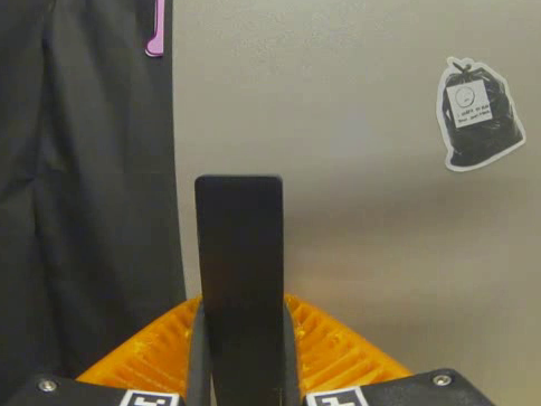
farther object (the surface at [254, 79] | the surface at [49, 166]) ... surface at [49, 166]
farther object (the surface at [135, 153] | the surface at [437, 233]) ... surface at [135, 153]
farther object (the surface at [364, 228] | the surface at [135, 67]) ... surface at [135, 67]
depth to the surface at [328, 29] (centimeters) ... 14
